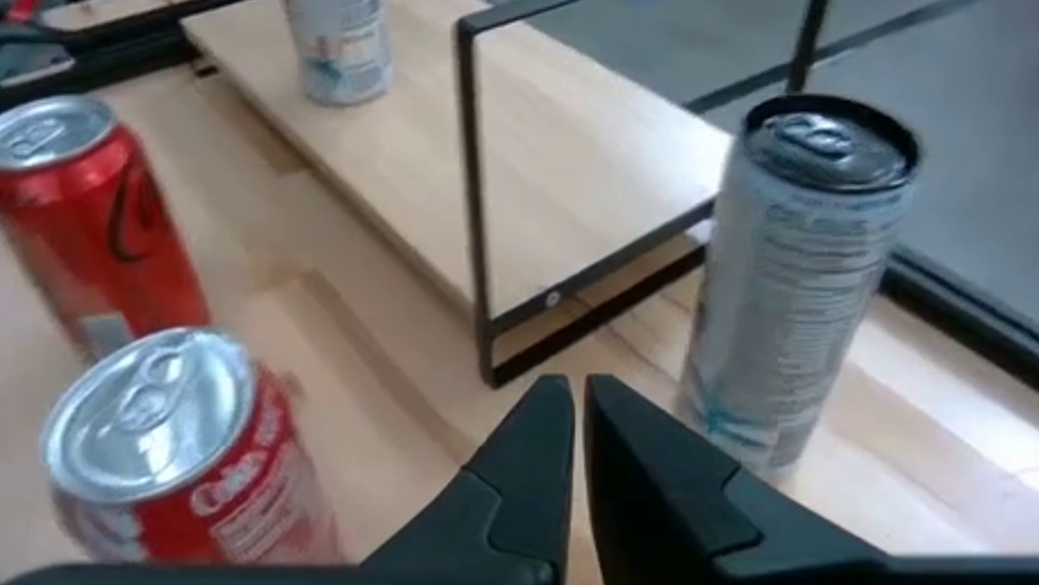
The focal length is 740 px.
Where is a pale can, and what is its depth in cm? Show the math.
Pixel: (819, 180)
Endpoints: (708, 253), (865, 309)
Apparent size = sqrt((865 - 708)^2 + (309 - 253)^2) = 167 px
Actual size ≈ 5.2 cm
Distance = focal length * actual size / apparent size = 740 * 5.2 / 167 = 23.0 cm
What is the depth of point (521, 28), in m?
0.537
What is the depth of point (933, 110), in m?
2.103
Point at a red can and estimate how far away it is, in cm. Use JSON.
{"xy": [64, 178], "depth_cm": 28.7}
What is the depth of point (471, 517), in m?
0.065
